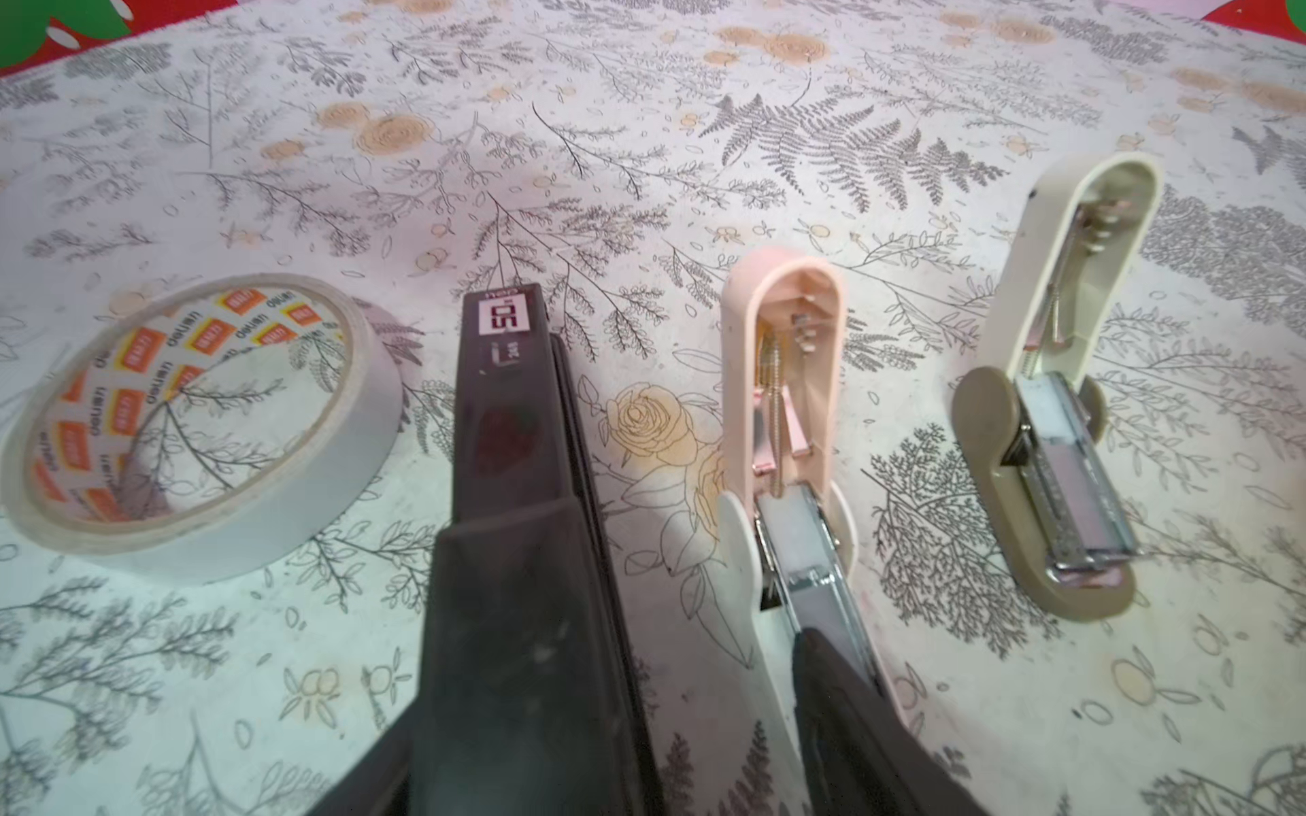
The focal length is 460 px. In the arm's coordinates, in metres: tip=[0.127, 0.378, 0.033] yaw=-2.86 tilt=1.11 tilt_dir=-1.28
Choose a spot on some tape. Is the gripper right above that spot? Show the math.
Tape: pixel (198, 423)
Spot straight below the gripper: (641, 675)
Offset right in the picture ≈ -0.149 m
Offset up in the picture ≈ 0.069 m
Picture right, in the arm's axes = (cos(yaw), sin(yaw)) = (cos(-2.86), sin(-2.86)) = (-0.961, -0.278)
Picture up, in the arm's axes = (-sin(yaw), cos(yaw)) = (0.278, -0.961)
Move = offset right · picture right + offset up · picture up = -0.149 · (-0.961, -0.278) + 0.069 · (0.278, -0.961) = (0.162, -0.025) m
Target = tip + move = (0.127, 0.378) + (0.162, -0.025) = (0.289, 0.353) m
Length of the move = √(0.162² + (-0.025)²) = 0.164 m
Lined up (within 0.02 m)? 0.164 ≥ 0.02, so no
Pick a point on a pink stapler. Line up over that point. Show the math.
Pink stapler: pixel (784, 368)
Spot straight below the gripper: (641, 675)
Offset right in the picture ≈ 0.032 m
Offset up in the picture ≈ 0.050 m
Picture right, in the arm's axes = (cos(yaw), sin(yaw)) = (cos(-2.86), sin(-2.86)) = (-0.961, -0.278)
Picture up, in the arm's axes = (-sin(yaw), cos(yaw)) = (0.278, -0.961)
Move = offset right · picture right + offset up · picture up = 0.032 · (-0.961, -0.278) + 0.050 · (0.278, -0.961) = (-0.017, -0.057) m
Target = tip + move = (0.127, 0.378) + (-0.017, -0.057) = (0.110, 0.321) m
Length of the move = √((-0.017)² + (-0.057)²) = 0.059 m
Lined up to begin with (within 0.02 m)? 0.059 ≥ 0.02, so no
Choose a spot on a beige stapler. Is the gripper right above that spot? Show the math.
Beige stapler: pixel (1060, 423)
Spot straight below the gripper: (641, 675)
Offset right in the picture ≈ 0.118 m
Offset up in the picture ≈ 0.054 m
Picture right, in the arm's axes = (cos(yaw), sin(yaw)) = (cos(-2.86), sin(-2.86)) = (-0.961, -0.278)
Picture up, in the arm's axes = (-sin(yaw), cos(yaw)) = (0.278, -0.961)
Move = offset right · picture right + offset up · picture up = 0.118 · (-0.961, -0.278) + 0.054 · (0.278, -0.961) = (-0.098, -0.085) m
Target = tip + move = (0.127, 0.378) + (-0.098, -0.085) = (0.029, 0.293) m
Length of the move = √((-0.098)² + (-0.085)²) = 0.130 m
Lined up (within 0.02 m)? 0.130 ≥ 0.02, so no
